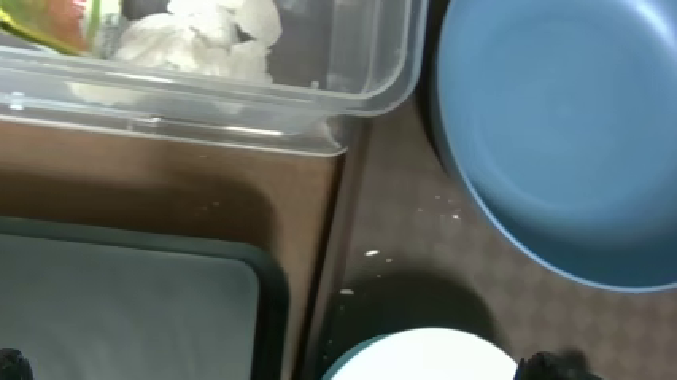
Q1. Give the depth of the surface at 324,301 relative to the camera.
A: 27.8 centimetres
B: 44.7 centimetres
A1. A

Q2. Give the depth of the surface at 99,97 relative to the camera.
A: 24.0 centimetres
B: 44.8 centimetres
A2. A

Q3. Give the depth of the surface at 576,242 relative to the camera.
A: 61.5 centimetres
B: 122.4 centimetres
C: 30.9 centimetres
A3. C

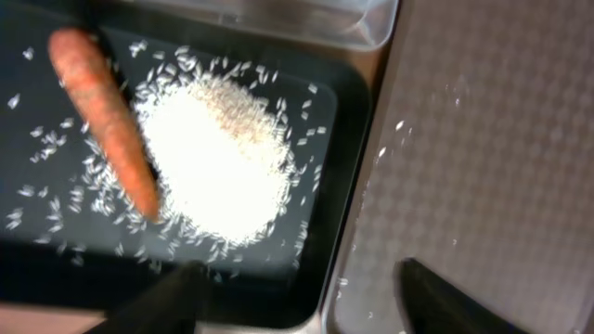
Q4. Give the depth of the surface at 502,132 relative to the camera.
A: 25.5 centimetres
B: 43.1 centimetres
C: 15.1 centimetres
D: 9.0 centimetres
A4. A

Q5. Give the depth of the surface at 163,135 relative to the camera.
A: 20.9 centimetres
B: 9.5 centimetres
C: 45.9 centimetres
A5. A

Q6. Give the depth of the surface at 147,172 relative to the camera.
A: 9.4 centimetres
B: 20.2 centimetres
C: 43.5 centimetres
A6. B

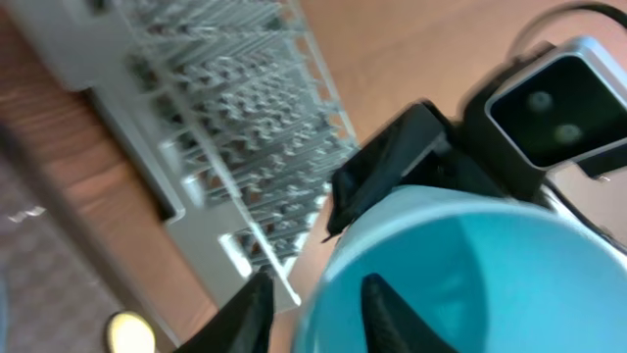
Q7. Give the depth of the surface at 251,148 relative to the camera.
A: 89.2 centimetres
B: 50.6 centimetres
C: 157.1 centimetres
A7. B

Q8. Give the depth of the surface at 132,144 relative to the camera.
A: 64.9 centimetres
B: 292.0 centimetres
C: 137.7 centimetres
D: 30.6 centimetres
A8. D

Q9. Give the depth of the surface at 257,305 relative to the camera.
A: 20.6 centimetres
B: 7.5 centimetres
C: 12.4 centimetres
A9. B

